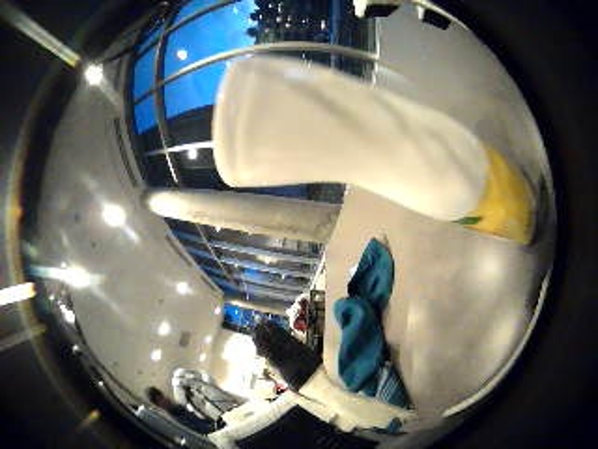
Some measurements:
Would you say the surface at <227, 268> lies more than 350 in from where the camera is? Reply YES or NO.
NO
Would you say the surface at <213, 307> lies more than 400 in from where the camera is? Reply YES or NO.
NO
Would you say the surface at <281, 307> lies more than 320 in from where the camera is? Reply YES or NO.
NO
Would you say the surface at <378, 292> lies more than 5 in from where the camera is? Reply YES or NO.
YES
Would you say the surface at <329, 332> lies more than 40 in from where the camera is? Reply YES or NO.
NO
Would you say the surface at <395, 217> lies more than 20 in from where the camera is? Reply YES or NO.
NO
